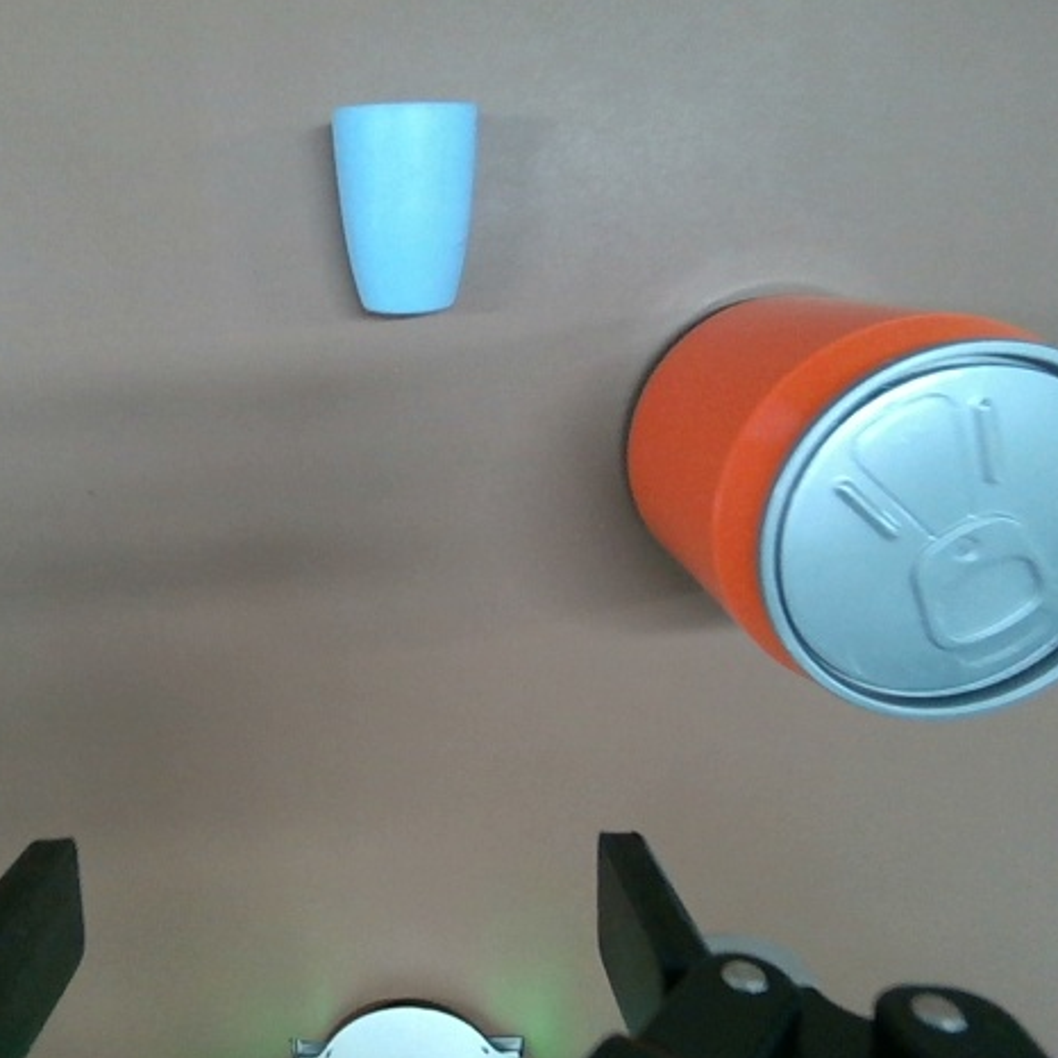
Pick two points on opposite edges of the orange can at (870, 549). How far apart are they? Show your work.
Physical span ~ 17.1 cm
Edge pixels: (852, 700), (899, 310)
Span in the image = sqrt((899 - 852)**2 + (700 - 310)**2) = 393 px
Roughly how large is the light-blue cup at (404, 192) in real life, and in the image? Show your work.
Physical span ~ 10.7 cm
Edge pixels: (404, 103), (404, 314)
Span in the image = 314 - 103 = 211 px
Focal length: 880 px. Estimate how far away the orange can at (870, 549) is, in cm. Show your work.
Distance = focal length * physical span / span in the image = 880 * 17.1 / 393 = 38.3 cm
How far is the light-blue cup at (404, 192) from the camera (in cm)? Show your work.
Distance = focal length * physical span / span in the image = 880 * 10.7 / 211 = 44.6 cm
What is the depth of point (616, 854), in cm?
16.1
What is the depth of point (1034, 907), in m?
0.662
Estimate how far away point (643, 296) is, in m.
0.532
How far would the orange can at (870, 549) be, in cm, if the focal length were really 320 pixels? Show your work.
Distance = focal length * physical span / span in the image = 320 * 17.1 / 393 = 13.9 cm
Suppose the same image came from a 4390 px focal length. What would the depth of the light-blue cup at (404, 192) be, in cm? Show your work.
Distance = focal length * physical span / span in the image = 4390 * 10.7 / 211 = 222.6 cm
